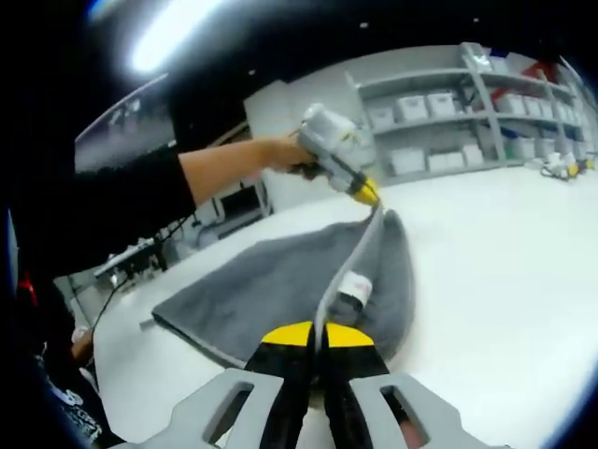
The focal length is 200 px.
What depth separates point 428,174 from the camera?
77.62 inches

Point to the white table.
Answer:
(505, 271)

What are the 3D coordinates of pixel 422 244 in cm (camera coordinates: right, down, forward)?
(15.7, 1.6, 24.8)

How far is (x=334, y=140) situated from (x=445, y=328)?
0.274 meters

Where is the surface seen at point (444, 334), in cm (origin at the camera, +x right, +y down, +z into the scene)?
(9.4, 7.1, 10.3)

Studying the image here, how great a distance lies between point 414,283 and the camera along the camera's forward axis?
17.4 centimetres

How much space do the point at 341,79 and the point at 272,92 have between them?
107.5 cm

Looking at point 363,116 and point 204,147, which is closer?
point 363,116

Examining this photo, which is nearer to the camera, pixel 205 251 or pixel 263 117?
pixel 205 251

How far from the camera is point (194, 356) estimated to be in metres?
0.146

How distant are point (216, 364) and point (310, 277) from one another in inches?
5.89

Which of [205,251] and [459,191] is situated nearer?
[459,191]

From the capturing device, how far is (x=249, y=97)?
259.6 cm

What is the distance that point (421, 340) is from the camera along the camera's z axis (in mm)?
109

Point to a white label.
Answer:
(353,287)

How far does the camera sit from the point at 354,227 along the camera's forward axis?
1.204 feet

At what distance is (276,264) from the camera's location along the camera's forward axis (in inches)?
12.70

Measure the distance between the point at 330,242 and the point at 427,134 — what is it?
2731 mm

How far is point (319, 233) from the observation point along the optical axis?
411mm

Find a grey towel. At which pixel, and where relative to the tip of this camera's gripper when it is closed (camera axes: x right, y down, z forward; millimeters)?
[280,281], offset (-51, 7, 128)
